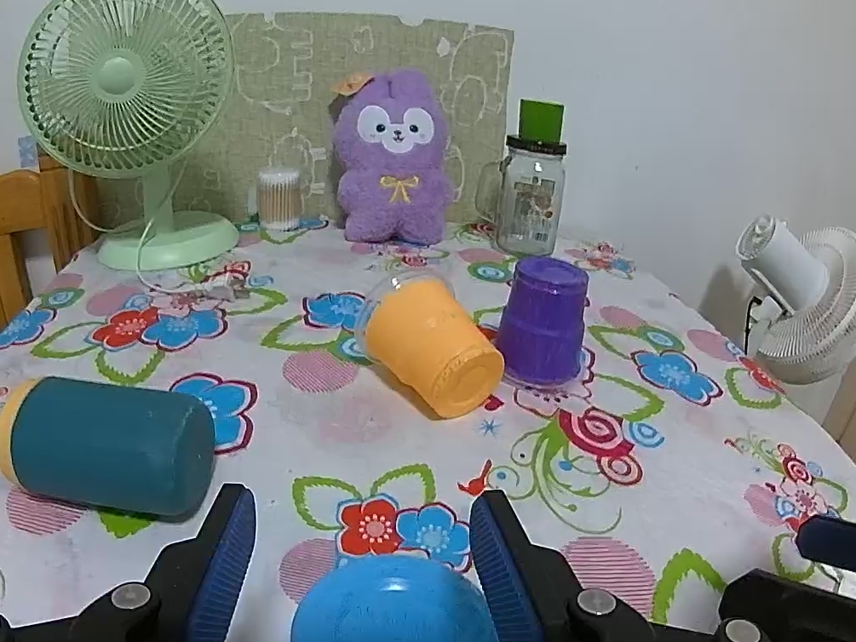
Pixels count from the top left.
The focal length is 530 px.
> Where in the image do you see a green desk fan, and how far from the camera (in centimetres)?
(130,107), 41.1 cm
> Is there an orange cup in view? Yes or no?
Yes
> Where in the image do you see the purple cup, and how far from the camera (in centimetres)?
(546,321), 33.5 cm
